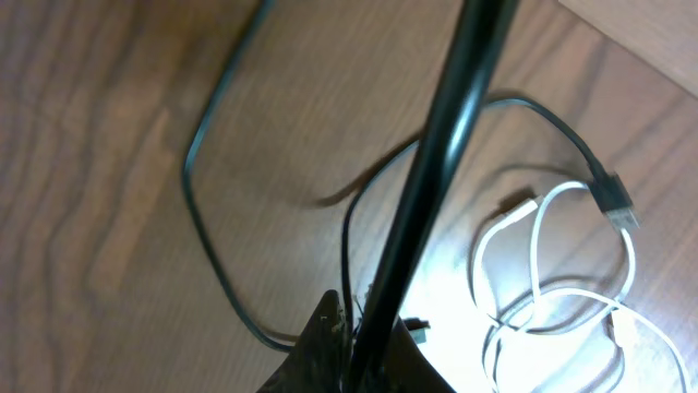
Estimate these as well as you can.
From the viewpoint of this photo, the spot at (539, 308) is 0.234 m away.
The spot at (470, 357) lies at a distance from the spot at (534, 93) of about 0.174 m.
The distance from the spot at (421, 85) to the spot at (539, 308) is 0.166 m.
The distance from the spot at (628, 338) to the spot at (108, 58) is 0.370 m.
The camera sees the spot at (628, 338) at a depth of 0.244 m.
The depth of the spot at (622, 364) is 0.249 m.
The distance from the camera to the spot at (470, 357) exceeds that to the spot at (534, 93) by 0.032 m.
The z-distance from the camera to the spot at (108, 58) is 0.184 m.
